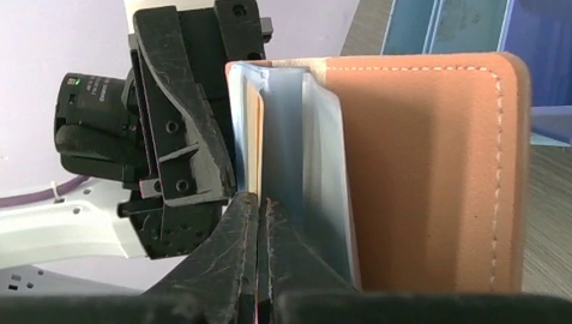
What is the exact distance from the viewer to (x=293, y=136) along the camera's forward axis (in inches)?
5.28

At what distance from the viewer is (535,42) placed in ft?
0.966

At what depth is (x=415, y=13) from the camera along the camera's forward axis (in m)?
0.434

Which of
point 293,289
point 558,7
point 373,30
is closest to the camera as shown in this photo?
point 293,289

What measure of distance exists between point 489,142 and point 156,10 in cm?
19.7

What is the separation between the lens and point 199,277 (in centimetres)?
8.4

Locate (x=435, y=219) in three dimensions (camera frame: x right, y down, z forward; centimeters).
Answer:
(3.4, 1.3, 11.8)

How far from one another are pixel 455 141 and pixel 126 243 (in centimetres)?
33.1

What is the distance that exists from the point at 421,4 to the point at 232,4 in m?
0.226

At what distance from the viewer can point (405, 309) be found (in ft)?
0.111

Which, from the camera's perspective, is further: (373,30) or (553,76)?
(373,30)

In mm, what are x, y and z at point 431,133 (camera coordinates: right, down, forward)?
(32, -6, 117)

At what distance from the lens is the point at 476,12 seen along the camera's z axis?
368 millimetres

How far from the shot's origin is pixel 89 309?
0.109ft

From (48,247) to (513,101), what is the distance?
38.2 cm

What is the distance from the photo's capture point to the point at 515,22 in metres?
0.289

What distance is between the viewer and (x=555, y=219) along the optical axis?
320 millimetres

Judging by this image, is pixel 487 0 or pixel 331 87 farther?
pixel 487 0

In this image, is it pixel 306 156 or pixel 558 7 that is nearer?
pixel 306 156

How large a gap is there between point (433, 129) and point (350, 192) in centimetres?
2.6

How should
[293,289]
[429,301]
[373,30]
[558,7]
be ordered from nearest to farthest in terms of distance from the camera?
1. [429,301]
2. [293,289]
3. [558,7]
4. [373,30]

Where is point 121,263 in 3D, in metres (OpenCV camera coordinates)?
(-0.270, 0.166, 0.849)

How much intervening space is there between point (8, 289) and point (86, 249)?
0.133 meters
